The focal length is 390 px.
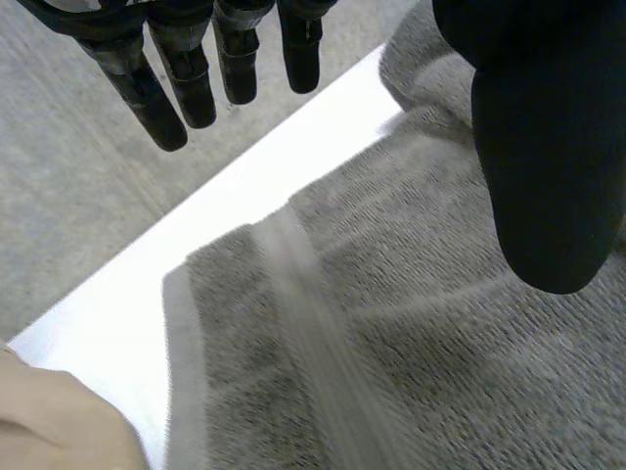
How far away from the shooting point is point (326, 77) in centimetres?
74.3

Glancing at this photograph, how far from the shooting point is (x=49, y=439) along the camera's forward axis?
21.5cm
